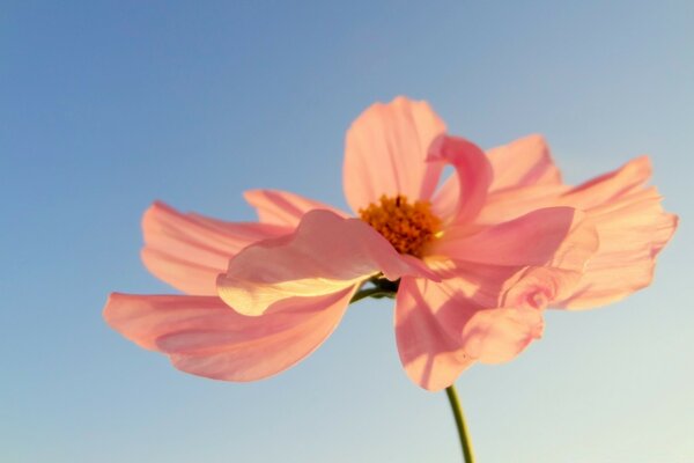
### What is the distance between the flower disc florets at (403, 222) and the overlapping petal at (227, 331), measured point to point?
38 mm.

### Find the depth of the surface at (480, 353).
163 mm.

### which is nearer, the surface at (504, 324) or the surface at (456, 254)
The surface at (504, 324).

### closer one? the surface at (512, 311) / the flower disc florets at (403, 222)
The surface at (512, 311).

### is the overlapping petal at (227, 331) closer than 90 mm to the camera
No.

